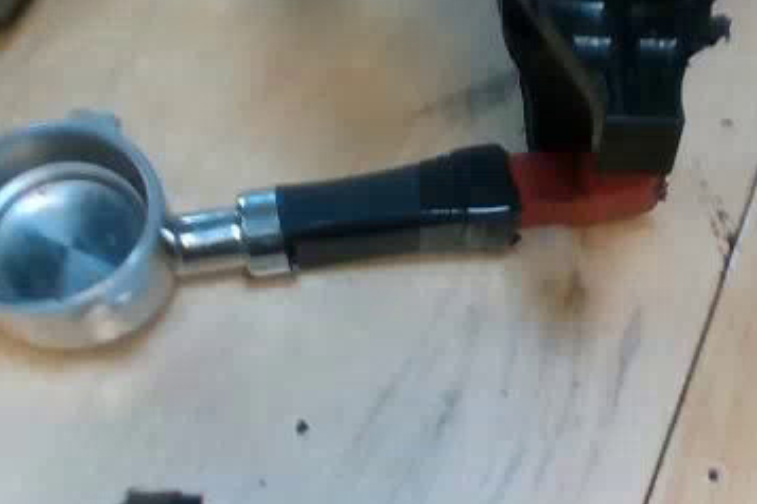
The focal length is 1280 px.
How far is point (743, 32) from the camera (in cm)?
45.8
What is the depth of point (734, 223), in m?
0.419
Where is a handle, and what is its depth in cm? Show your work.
Pixel: (450, 202)
Opposite edges: (281, 227), (518, 193)
Size in the image = sqrt((518 - 281)^2 + (227 - 193)^2) = 239 px
Actual size: about 7.1 cm
Depth = focal length * actual size / size in the image = 1280 * 7.1 / 239 = 38.0 cm
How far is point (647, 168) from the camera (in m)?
0.322
